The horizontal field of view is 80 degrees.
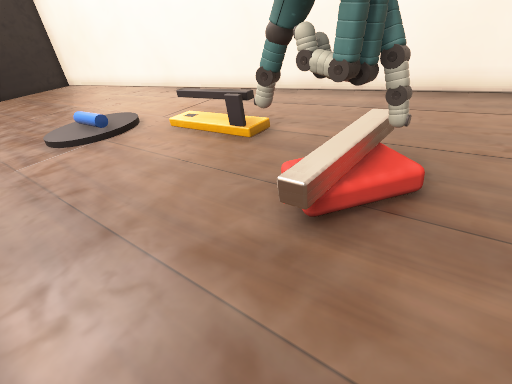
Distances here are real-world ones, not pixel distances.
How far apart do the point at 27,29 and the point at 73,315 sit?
5.375ft

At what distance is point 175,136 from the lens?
51.2cm

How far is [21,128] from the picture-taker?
75.1 cm

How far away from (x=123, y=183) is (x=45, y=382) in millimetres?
245

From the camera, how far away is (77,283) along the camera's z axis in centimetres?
22.5

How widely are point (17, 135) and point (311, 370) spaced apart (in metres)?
0.81

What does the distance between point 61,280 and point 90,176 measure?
0.21 meters

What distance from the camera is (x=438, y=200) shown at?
0.25 m

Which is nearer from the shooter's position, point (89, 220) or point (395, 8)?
point (395, 8)

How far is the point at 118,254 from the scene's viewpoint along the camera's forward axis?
0.25 m

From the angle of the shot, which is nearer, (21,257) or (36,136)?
(21,257)

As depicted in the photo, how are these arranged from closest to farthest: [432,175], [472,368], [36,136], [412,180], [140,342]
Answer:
[472,368]
[140,342]
[412,180]
[432,175]
[36,136]

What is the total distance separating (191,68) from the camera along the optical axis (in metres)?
0.88

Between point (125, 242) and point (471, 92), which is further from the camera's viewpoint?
point (471, 92)

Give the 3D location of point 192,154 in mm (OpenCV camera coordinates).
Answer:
(-89, -53, 426)

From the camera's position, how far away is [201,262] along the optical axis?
22.6 centimetres

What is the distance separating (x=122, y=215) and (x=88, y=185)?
11.4 centimetres

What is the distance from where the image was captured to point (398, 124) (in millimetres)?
217

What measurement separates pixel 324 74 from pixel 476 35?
0.41 m

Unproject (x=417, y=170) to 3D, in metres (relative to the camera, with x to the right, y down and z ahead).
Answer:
(0.135, -0.018, 0.254)

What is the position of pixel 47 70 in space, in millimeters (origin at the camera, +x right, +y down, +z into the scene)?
(-973, -567, 1416)

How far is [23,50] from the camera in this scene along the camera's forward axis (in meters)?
1.33

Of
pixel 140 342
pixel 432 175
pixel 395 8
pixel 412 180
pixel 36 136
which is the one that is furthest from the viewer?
pixel 36 136
